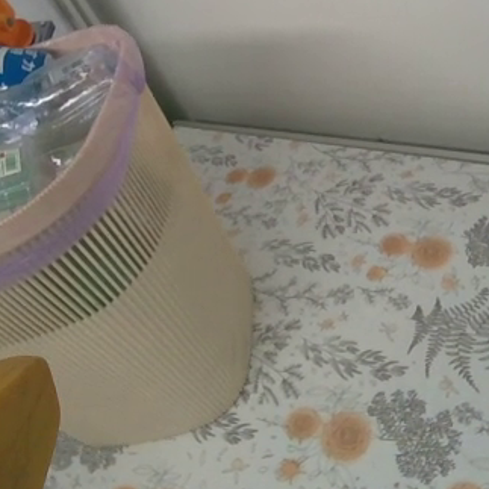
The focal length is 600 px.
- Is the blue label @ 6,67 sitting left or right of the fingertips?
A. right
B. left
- B
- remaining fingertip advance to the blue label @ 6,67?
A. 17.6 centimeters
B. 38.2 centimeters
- B
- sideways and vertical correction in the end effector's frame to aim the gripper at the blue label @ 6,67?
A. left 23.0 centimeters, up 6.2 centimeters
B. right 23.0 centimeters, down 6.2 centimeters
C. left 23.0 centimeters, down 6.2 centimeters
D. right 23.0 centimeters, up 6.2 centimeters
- C
